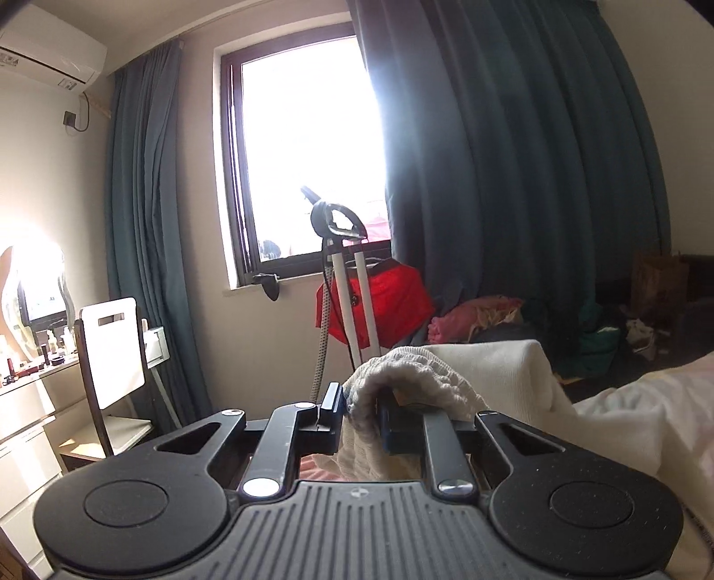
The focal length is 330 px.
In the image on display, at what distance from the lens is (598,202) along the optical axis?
1.194 metres

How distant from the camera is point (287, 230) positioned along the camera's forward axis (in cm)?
168.7

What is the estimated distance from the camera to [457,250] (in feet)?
4.331

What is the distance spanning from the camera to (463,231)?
1305mm

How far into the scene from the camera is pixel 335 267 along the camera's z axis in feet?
3.150

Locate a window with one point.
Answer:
[303,169]

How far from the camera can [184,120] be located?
61.06 inches

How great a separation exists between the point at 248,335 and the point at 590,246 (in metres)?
1.677

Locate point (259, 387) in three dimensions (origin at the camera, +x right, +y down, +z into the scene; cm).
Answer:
(-52.0, 40.7, 164.6)

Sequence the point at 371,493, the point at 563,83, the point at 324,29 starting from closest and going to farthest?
the point at 371,493 → the point at 563,83 → the point at 324,29

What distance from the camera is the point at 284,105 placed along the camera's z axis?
1568 millimetres

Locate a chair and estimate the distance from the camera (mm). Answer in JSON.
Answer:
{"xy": [111, 356], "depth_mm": 970}

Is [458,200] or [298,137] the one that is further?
[298,137]

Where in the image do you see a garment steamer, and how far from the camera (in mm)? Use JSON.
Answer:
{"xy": [343, 285], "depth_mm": 964}

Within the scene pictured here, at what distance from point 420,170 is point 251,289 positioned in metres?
0.974

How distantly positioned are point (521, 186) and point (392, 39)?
3.073 feet

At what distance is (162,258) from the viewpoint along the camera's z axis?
1.593 metres

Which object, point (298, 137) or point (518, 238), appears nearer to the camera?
point (518, 238)

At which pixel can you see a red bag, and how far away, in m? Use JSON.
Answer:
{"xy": [379, 303], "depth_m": 1.146}

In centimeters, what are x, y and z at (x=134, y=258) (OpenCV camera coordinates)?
(-125.9, -27.9, 155.0)

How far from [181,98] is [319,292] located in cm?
157.1
